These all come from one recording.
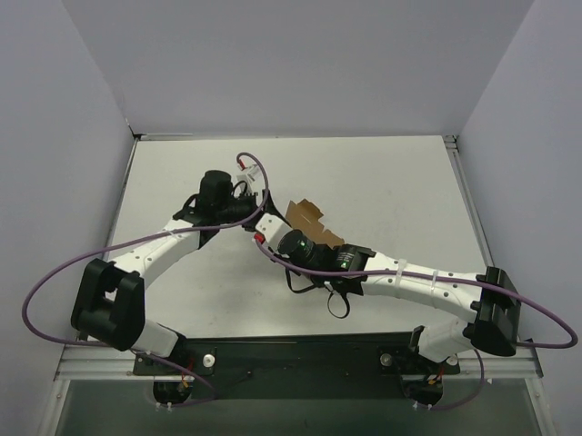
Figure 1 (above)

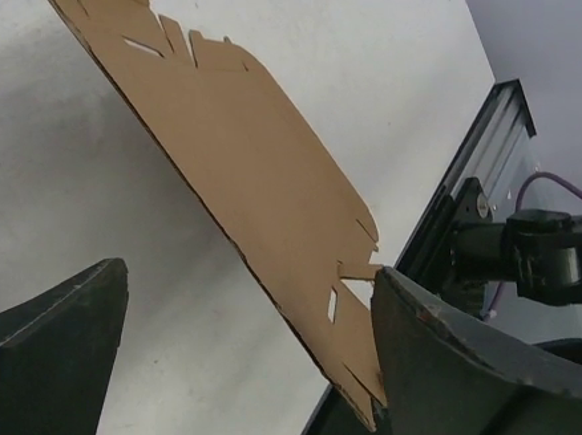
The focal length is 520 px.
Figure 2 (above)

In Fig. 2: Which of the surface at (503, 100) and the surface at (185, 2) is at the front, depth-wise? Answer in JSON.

{"result": "surface at (185, 2)"}

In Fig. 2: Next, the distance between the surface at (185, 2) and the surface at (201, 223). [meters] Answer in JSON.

{"result_m": 0.15}

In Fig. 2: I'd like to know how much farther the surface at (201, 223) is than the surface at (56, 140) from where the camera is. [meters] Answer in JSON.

{"result_m": 0.07}

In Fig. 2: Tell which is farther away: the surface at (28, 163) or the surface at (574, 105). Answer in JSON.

{"result": "surface at (574, 105)"}

